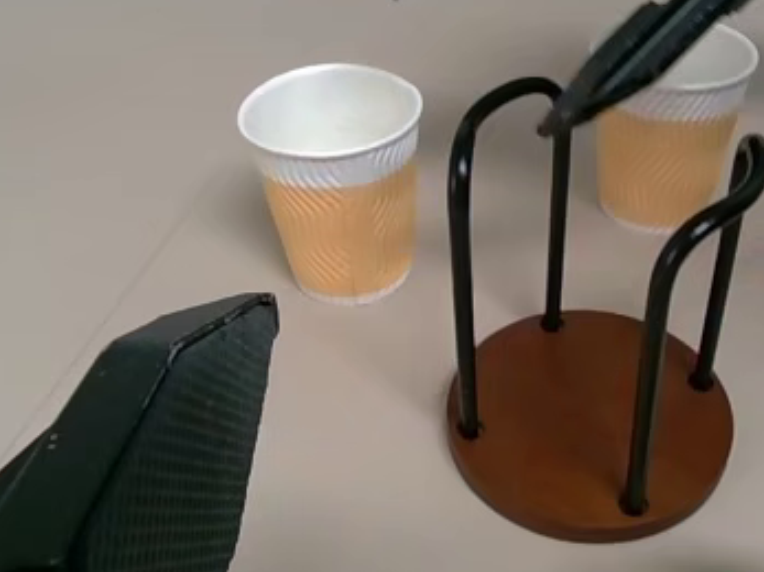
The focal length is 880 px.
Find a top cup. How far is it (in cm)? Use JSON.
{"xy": [329, 130], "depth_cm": 38.7}
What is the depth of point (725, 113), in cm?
37.4
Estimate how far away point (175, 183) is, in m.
0.457
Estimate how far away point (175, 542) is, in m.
0.073
